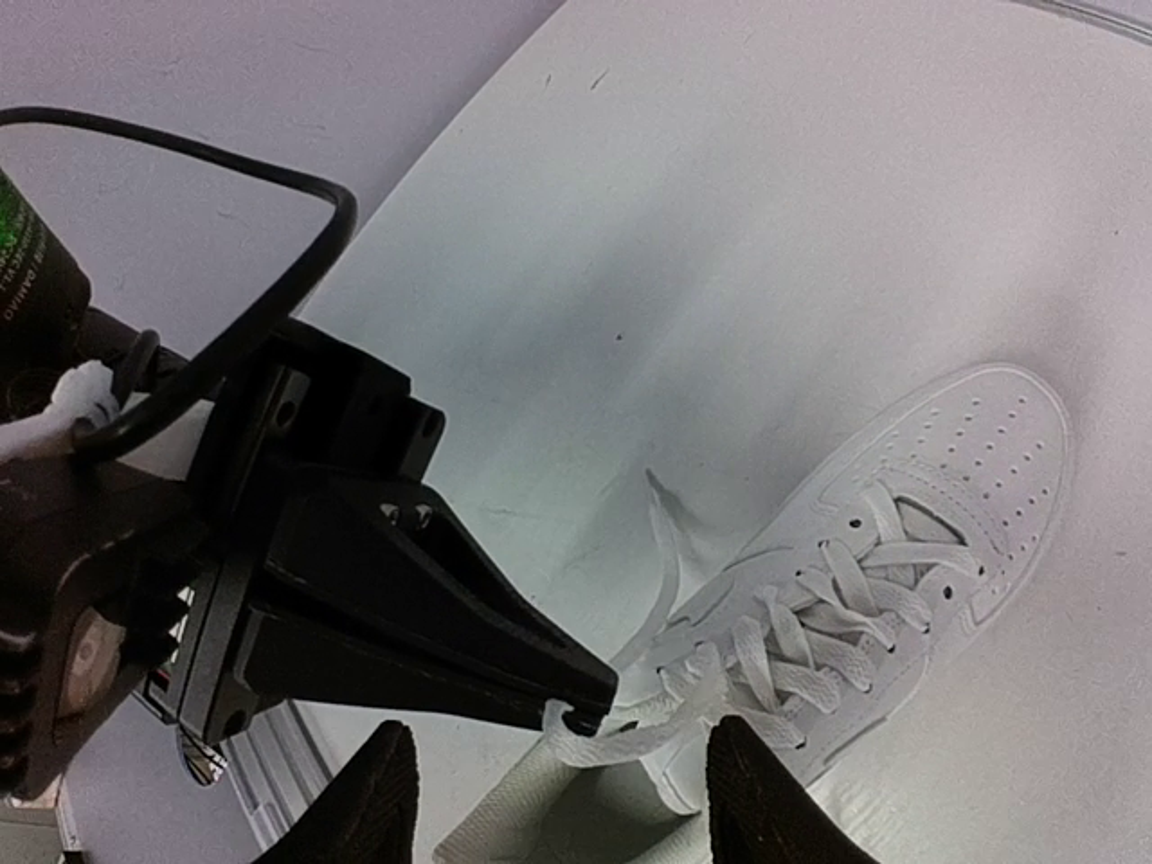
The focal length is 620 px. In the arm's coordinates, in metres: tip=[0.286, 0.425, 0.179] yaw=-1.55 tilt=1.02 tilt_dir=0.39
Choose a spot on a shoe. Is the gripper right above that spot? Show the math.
Shoe: pixel (909, 539)
Where the gripper would land: (779, 716)
Error right in the picture ~ 0.061 m
Error up in the picture ~ 0.051 m
Picture right, in the arm's axes = (cos(yaw), sin(yaw)) = (cos(-1.55), sin(-1.55)) = (0.021, -1.000)
Picture up, in the arm's axes = (-sin(yaw), cos(yaw)) = (1.000, 0.021)
Move = error right * picture right + error up * picture up = 0.061 * (0.021, -1.000) + 0.051 * (1.000, 0.021) = (0.052, -0.060) m
Target = tip + move = (0.286, 0.425) + (0.052, -0.060) = (0.338, 0.365) m
Distance to move = sqrt(0.052**2 + (-0.060)**2) = 0.079 m
Lined up (within 0.02 m)? 0.079 >= 0.02, so no
